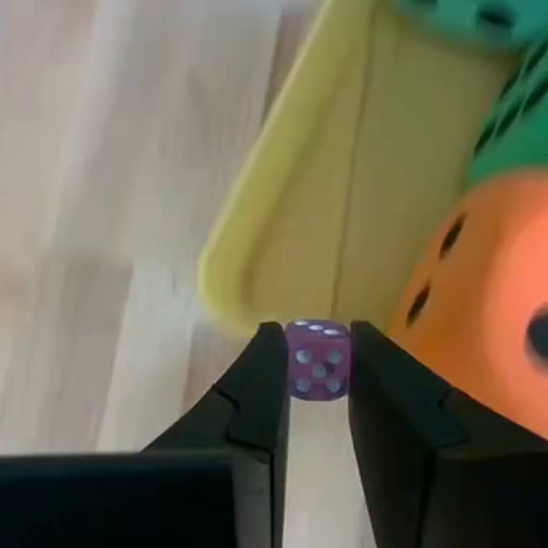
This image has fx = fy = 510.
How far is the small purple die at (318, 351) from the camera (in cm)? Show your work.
True size ≈ 1.7 cm
Edge pixels: (318, 319), (318, 400)
Apparent size = 400 - 319 = 81 px
Depth = focal length * true size / apparent size = 510 * 1.7 / 81 = 10.7 cm
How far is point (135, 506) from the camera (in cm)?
3.7
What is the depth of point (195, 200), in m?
0.227
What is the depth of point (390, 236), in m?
0.226
